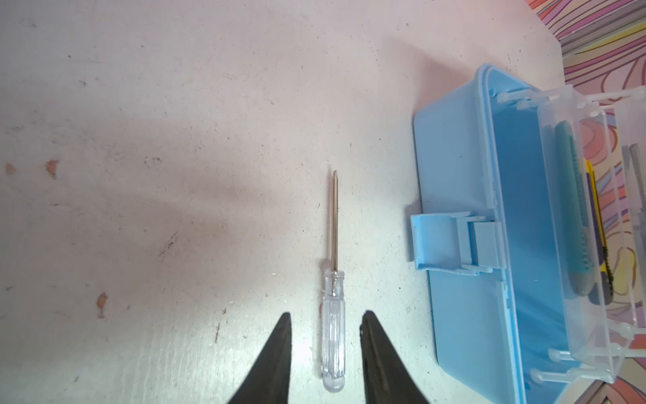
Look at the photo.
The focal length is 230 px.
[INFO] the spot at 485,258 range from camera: 16.8 centimetres
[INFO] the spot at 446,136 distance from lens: 20.0 centimetres
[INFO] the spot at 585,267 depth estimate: 20.3 centimetres
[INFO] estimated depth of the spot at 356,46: 20.7 centimetres
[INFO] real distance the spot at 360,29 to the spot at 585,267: 28.9 centimetres
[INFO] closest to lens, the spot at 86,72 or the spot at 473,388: The spot at 86,72
